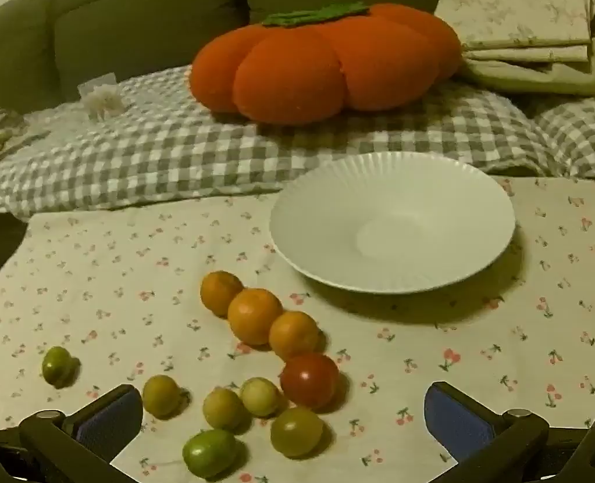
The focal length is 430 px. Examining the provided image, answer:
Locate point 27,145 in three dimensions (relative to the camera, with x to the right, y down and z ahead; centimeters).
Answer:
(-57.4, -22.2, 78.9)

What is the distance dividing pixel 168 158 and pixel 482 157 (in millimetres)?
371

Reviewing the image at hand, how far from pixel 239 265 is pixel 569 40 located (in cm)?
52.4

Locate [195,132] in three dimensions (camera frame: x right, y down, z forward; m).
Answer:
(-0.129, -0.141, 0.536)

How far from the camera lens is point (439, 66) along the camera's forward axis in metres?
0.461

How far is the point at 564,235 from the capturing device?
0.353 metres

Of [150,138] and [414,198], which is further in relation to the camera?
[150,138]

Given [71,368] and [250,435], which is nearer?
[250,435]

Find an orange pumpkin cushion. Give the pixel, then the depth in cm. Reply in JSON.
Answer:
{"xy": [325, 62], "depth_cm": 44.3}

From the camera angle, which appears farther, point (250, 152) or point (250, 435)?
point (250, 152)

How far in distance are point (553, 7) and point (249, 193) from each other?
1.745 ft

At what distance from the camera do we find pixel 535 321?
0.286 metres

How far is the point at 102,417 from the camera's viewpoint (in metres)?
0.095

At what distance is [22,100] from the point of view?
105.2cm

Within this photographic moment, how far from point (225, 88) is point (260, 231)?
185mm

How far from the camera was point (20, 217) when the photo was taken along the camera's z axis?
0.582 metres

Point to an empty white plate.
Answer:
(447,265)

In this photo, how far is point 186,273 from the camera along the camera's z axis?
40.0 centimetres

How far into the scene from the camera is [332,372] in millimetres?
263
